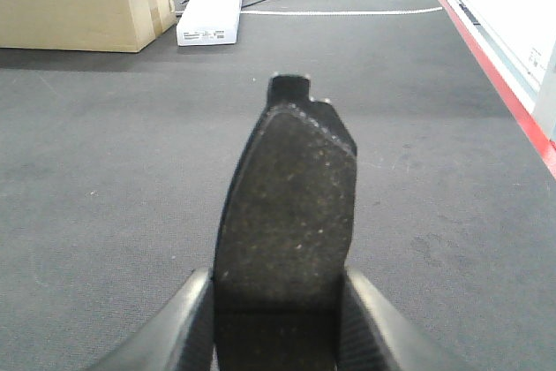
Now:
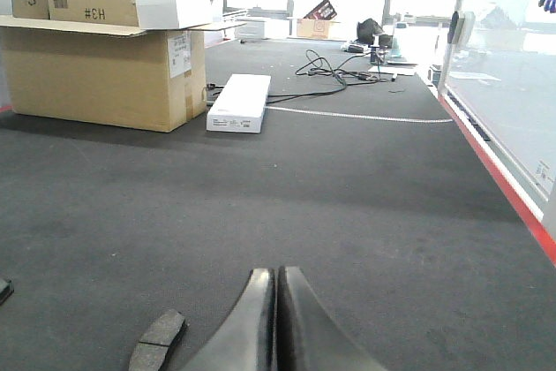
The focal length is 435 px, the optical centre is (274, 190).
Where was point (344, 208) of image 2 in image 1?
hidden
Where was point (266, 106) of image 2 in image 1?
[242, 11]
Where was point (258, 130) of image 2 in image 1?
[233, 40]
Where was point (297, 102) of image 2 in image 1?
[275, 2]
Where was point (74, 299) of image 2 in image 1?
[57, 242]
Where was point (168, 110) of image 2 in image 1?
[133, 27]
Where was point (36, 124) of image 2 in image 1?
out of view
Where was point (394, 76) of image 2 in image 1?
out of view
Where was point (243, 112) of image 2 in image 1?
[214, 22]
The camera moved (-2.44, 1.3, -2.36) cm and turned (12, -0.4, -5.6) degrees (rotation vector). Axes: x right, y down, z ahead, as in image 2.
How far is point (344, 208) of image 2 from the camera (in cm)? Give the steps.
In image 1: hidden, so can't triangulate
Depth ≈ 76.1 cm
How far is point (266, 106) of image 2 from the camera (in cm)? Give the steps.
In image 1: (242, 11)
Lens distortion: small
Corrected for the turn = (242, 11) rotated by (-12, 0.4, 5.6) degrees = (259, 108)
Parallax in x = 259 - 266 = -7 px, too small to triangulate
Depth ≈ 140.0 cm
